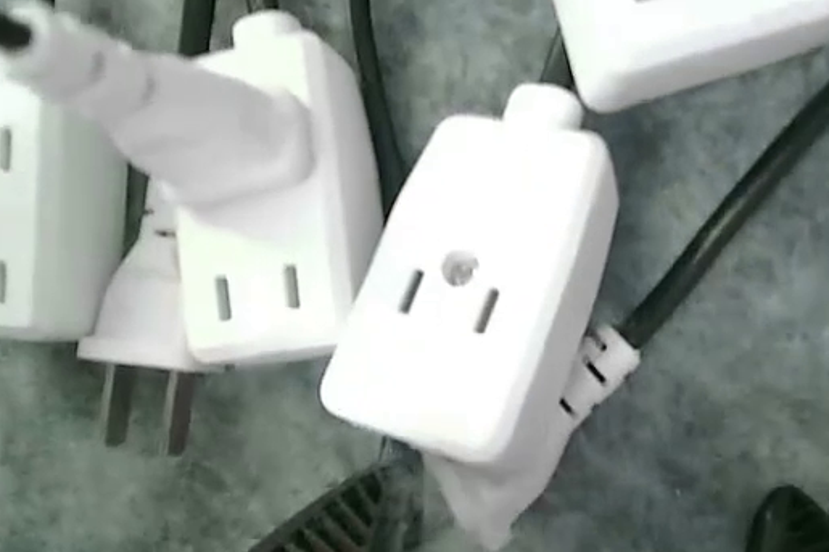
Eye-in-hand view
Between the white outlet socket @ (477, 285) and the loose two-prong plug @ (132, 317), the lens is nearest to the white outlet socket.
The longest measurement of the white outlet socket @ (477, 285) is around 5.6 centimeters.
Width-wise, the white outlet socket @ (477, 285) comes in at 3.2 centimeters.
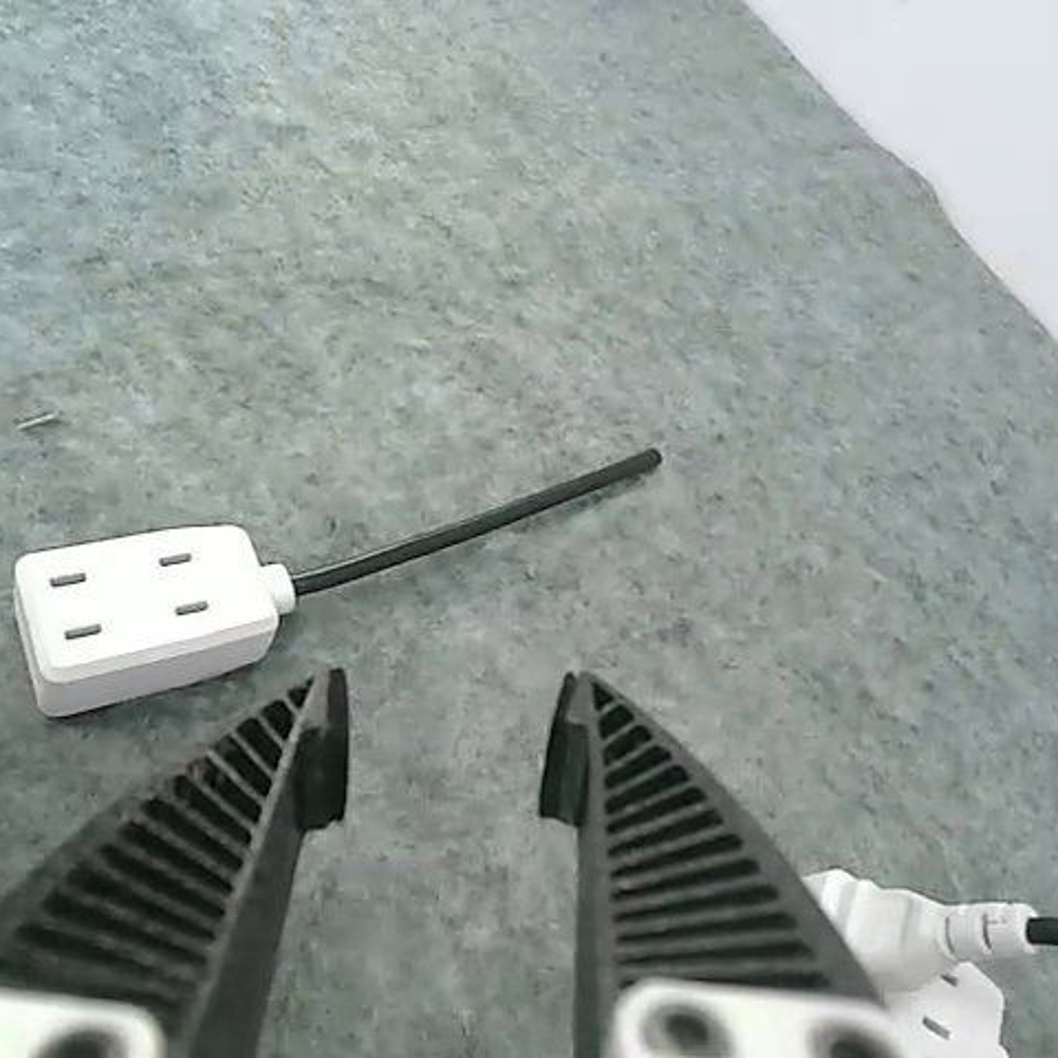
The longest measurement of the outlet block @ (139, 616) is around 5.8 centimeters.
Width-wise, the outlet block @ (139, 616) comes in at 3.3 centimeters.
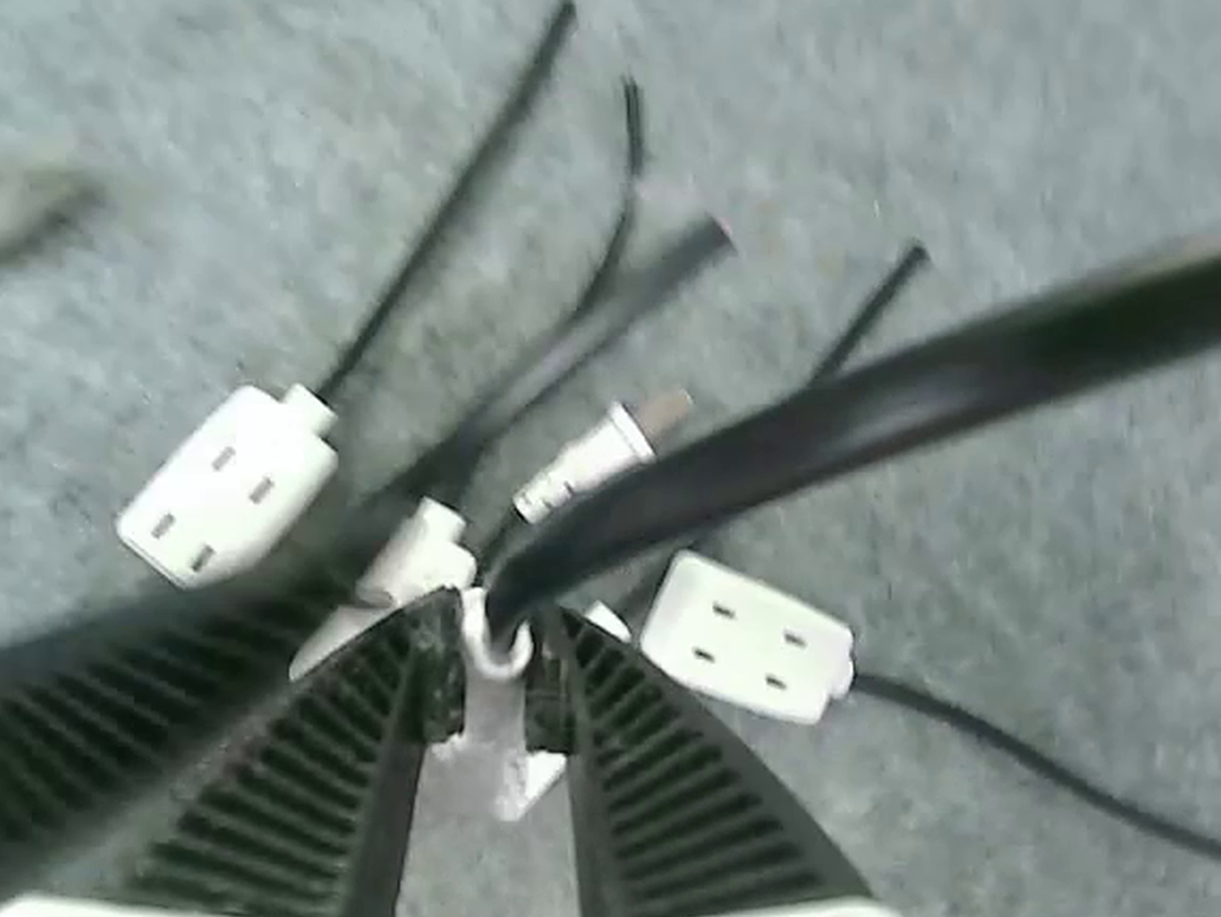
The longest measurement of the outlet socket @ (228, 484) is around 5.6 centimeters.
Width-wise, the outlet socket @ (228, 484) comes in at 3.3 centimeters.
